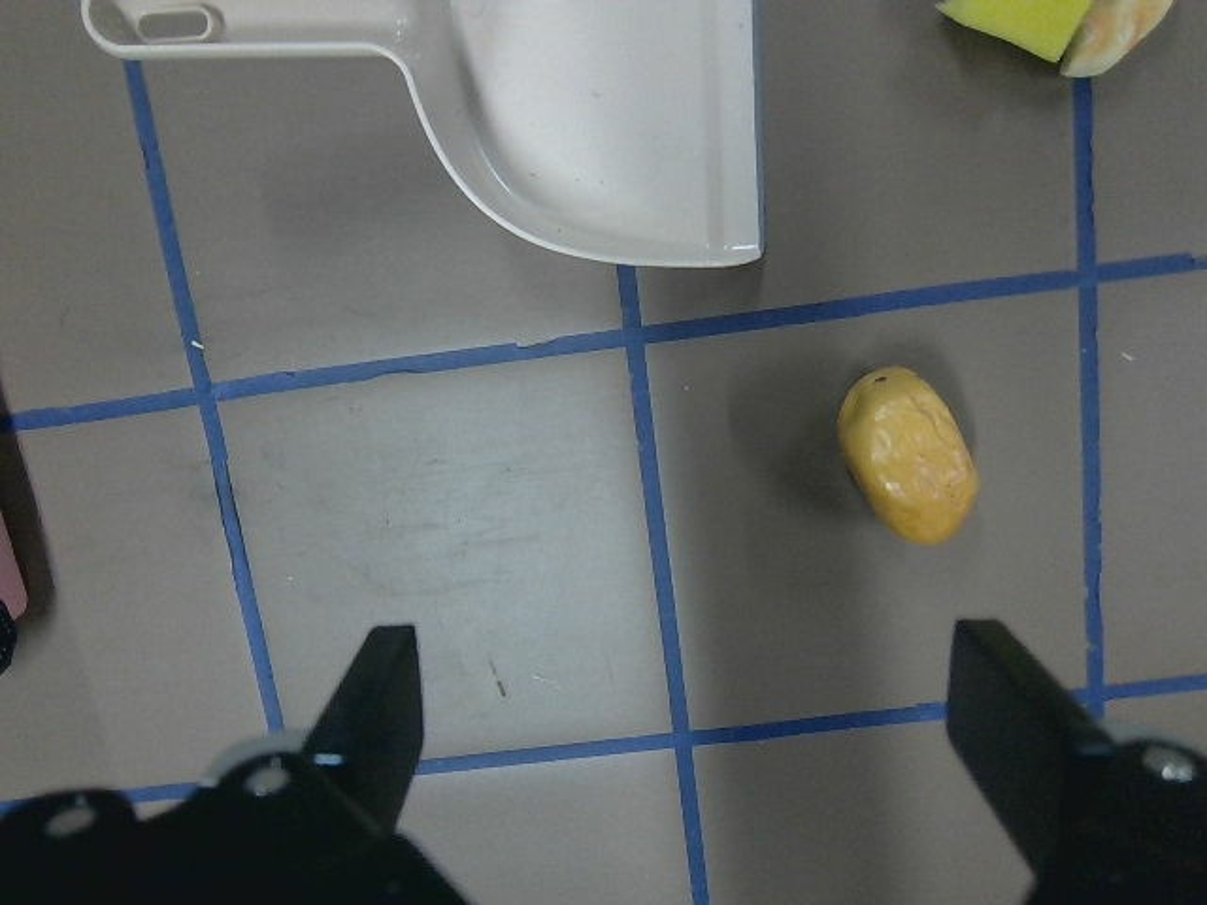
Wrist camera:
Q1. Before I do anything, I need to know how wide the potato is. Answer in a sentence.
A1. Side to side, the width of the potato is about 5.6cm.

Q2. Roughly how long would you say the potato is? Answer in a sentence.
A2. Lengthwise, the potato comes in at around 8.9cm.

